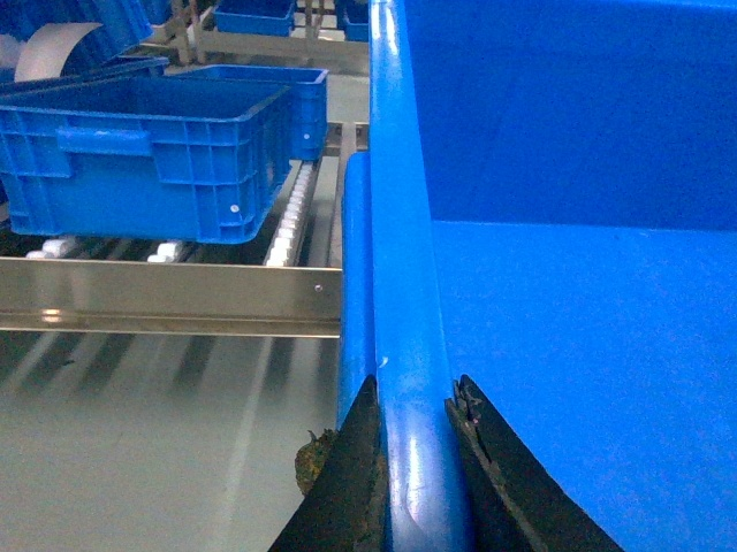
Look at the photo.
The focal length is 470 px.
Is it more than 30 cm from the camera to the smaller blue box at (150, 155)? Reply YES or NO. YES.
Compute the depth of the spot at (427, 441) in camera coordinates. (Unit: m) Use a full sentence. The spot at (427, 441) is at a depth of 0.085 m.
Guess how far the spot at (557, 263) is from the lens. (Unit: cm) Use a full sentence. Measured from the camera, the spot at (557, 263) is 32.3 cm away.
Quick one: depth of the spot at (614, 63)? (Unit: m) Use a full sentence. In this image, the depth of the spot at (614, 63) is roughly 0.250 m.
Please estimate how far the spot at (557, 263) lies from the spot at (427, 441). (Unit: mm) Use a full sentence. A straight line from the spot at (557, 263) to the spot at (427, 441) would be 269 mm long.
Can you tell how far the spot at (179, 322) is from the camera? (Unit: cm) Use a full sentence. The distance between the lens and the spot at (179, 322) is 63.2 cm.
